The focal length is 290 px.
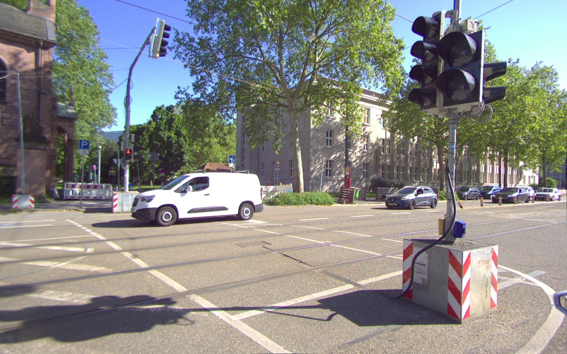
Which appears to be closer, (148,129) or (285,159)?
(285,159)

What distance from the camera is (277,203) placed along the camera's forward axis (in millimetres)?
19016

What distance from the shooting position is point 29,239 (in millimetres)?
7060

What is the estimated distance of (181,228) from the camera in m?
8.96

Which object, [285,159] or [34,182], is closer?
[34,182]

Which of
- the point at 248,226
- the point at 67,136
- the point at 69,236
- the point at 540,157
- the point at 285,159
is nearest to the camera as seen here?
the point at 69,236

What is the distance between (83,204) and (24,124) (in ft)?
17.9

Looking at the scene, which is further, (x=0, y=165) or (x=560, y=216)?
(x=0, y=165)

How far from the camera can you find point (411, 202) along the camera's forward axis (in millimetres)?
18351

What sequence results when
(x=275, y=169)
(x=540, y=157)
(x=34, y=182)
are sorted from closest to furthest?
(x=34, y=182), (x=275, y=169), (x=540, y=157)

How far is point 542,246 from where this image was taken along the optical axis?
23.1 feet

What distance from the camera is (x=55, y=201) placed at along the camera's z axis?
53.0ft

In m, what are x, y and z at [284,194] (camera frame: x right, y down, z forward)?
(-0.07, 1.01, 19.42)

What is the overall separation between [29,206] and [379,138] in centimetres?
3691

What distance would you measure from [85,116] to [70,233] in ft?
101

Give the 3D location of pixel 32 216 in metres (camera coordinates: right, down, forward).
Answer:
(-10.37, 1.48, 11.89)

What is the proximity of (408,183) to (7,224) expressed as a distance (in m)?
44.0

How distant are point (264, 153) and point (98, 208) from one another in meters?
28.4

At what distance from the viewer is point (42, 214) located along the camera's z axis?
12.5 metres

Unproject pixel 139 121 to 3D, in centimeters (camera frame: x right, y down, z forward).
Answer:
(-2715, -1022, 5412)

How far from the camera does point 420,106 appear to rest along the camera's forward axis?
365cm

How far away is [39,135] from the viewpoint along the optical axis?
1607 cm

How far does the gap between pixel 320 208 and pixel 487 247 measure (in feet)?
32.9
